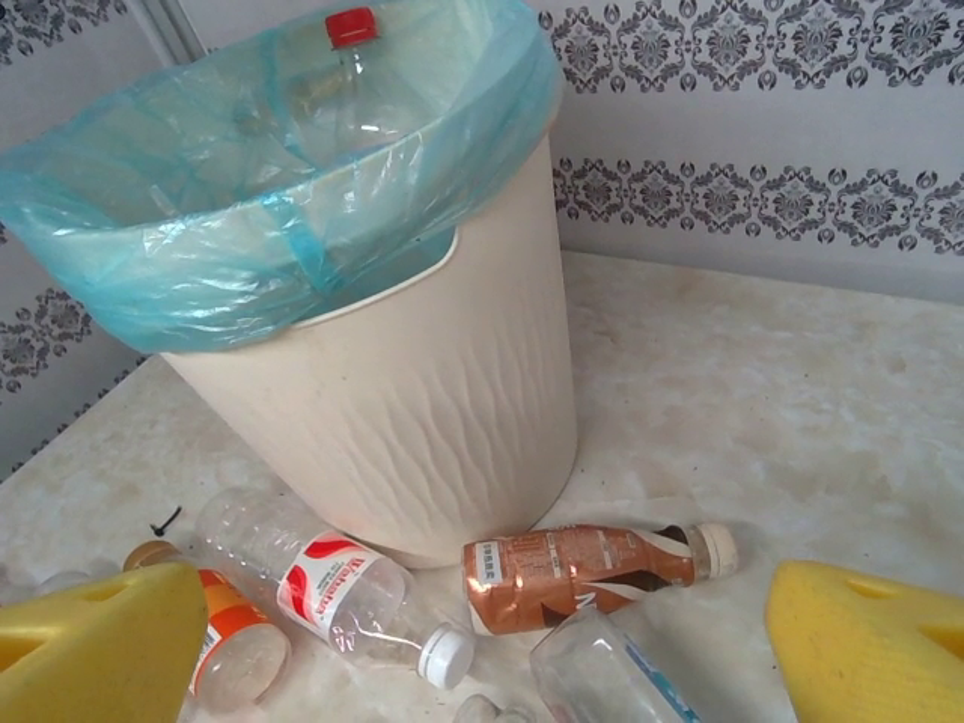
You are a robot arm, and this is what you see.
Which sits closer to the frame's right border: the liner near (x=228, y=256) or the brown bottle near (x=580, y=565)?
the brown bottle
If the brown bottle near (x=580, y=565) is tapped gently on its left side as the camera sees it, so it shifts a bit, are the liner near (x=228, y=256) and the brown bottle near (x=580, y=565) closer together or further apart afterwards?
further apart
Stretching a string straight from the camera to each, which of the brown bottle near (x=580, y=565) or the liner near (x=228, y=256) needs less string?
the liner
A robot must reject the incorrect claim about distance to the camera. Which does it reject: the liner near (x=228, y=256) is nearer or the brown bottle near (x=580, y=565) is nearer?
the brown bottle is nearer
